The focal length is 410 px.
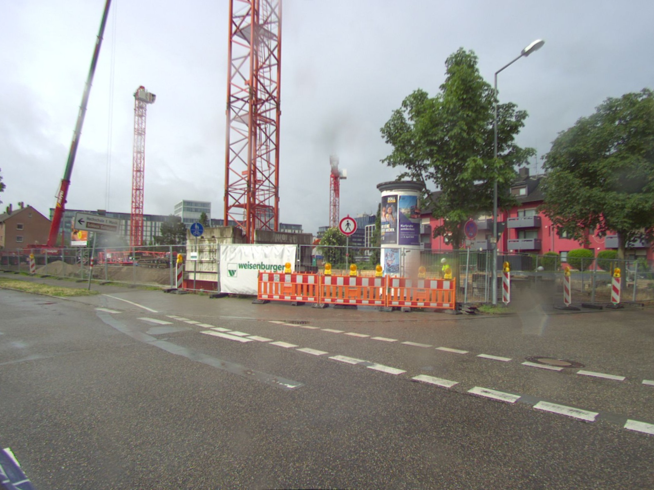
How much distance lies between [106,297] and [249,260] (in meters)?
6.59

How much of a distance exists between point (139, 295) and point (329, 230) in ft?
138

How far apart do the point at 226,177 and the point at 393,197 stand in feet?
34.6

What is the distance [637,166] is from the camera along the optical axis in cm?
1936

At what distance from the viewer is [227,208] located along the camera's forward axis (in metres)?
21.0

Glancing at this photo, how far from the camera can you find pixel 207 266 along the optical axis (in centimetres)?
1906

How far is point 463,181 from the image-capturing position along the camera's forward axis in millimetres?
14391

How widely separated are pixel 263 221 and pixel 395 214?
9388 millimetres

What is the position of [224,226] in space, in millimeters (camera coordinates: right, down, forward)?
(-5351, -926, 20962)

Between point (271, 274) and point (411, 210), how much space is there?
17.1 feet

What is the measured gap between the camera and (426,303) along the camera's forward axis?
13.1 metres

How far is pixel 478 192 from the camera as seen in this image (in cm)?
1575

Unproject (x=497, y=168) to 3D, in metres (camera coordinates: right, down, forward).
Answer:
(5.54, -2.44, 13.55)

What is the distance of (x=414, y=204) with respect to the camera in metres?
14.0

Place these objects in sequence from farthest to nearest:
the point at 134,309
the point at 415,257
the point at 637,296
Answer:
the point at 637,296 → the point at 415,257 → the point at 134,309

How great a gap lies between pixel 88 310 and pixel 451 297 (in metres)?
12.1

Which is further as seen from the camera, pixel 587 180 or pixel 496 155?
pixel 587 180

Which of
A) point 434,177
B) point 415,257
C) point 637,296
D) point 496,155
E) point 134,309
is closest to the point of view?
point 134,309

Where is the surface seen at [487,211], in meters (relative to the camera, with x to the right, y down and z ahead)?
(6.41, -1.30, 16.65)

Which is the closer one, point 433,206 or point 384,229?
point 384,229

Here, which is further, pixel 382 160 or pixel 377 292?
pixel 377 292

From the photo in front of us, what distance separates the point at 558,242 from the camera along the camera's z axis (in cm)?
4928

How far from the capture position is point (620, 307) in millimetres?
17383
